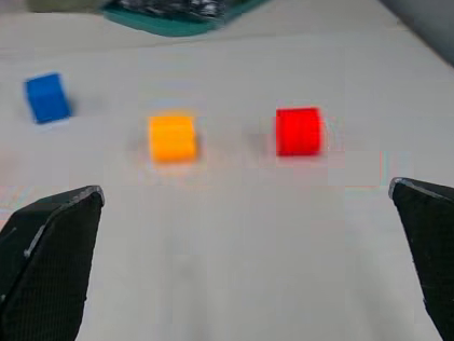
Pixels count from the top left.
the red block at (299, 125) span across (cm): 2.9
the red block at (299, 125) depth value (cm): 27.6
